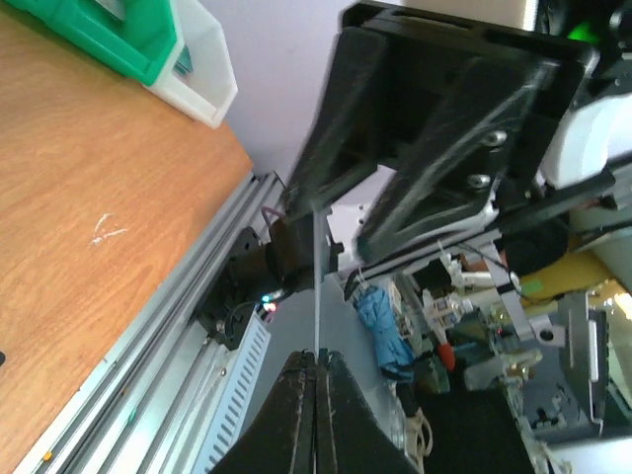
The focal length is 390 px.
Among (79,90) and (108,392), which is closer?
(108,392)

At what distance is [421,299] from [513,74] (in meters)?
1.313

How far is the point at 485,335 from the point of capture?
326.0 centimetres

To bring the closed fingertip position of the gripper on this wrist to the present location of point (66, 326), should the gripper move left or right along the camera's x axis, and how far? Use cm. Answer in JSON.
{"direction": "left", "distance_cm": 19.2}

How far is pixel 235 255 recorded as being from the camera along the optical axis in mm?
515

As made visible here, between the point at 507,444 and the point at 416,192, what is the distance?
4.796ft

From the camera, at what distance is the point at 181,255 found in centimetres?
44.4

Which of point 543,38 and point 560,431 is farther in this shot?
point 560,431

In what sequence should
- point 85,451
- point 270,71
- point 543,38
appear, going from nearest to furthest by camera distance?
1. point 543,38
2. point 85,451
3. point 270,71

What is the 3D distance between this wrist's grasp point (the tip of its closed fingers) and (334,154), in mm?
83

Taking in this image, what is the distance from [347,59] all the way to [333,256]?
29.3cm

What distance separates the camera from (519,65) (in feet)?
0.403

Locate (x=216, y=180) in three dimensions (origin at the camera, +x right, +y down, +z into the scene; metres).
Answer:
(-0.143, -0.080, 0.573)

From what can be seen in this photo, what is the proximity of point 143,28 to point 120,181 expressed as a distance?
0.726ft

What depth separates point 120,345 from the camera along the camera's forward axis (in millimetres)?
334

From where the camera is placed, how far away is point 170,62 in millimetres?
474

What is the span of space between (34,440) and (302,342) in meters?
0.384

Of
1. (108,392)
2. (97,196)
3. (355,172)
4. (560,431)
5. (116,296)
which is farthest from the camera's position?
(560,431)

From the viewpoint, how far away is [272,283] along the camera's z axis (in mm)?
468

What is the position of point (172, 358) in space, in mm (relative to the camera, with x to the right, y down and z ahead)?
(-136, 121, 372)

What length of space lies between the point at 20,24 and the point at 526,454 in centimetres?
155.5

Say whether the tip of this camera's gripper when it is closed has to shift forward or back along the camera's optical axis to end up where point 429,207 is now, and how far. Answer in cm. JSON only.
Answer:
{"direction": "forward", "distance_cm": 5.6}

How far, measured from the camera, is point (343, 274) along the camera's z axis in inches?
33.27

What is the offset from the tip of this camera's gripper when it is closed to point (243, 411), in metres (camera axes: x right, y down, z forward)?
(-0.077, 0.162, 0.329)

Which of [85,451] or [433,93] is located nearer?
[433,93]

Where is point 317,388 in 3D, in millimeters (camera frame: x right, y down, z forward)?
(1, 30, 74)

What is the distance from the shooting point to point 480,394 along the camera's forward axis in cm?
143.4
